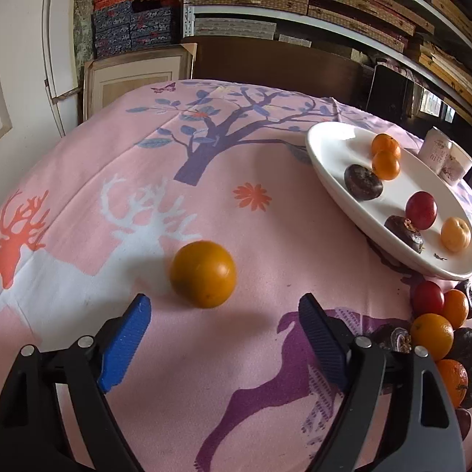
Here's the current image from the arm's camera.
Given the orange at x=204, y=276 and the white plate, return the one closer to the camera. orange
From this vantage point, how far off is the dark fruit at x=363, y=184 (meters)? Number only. 0.174
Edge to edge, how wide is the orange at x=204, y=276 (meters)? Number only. 0.033
